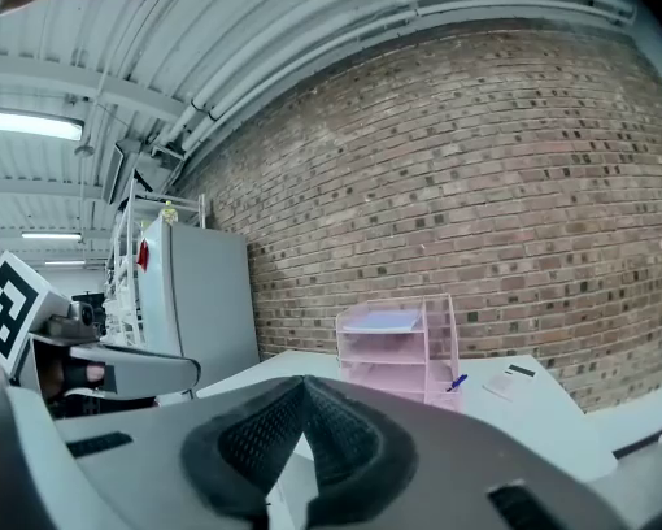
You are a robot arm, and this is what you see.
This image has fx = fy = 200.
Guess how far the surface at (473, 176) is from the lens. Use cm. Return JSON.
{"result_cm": 70.5}
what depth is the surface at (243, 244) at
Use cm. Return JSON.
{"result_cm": 113.6}
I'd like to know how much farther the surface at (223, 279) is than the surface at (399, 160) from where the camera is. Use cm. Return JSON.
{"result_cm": 13.0}
